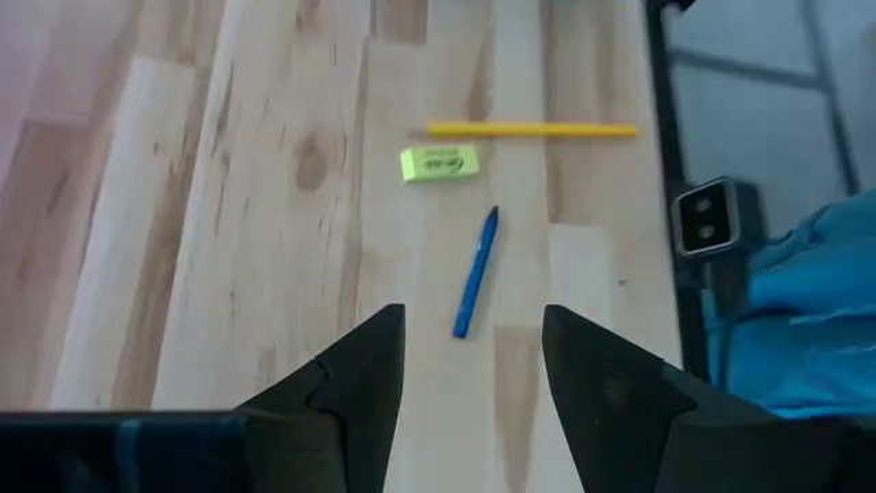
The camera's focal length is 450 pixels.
How much does the wrist need to advance for the fingertips to be even with the blue pen? Roughly is fine. 17 cm.
Is the blue pen rightward of where the gripper currently is? Yes.
